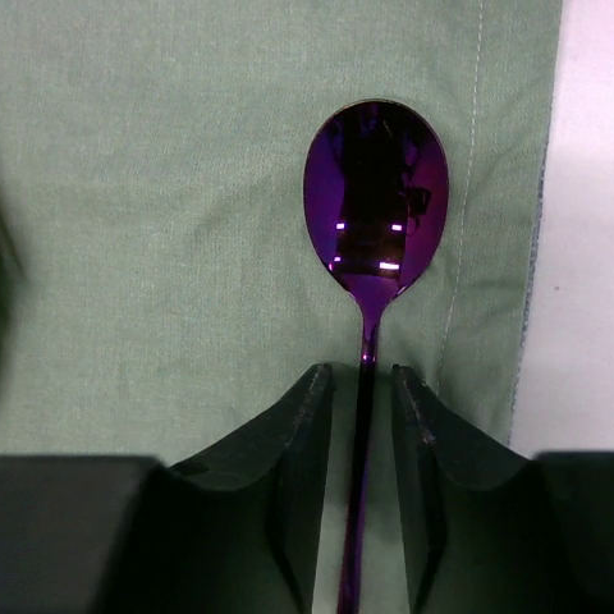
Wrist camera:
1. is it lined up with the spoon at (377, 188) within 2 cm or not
no
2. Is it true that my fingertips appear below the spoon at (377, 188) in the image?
yes
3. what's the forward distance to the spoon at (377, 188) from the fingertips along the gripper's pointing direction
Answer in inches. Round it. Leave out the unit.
1
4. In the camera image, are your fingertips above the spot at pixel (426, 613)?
yes
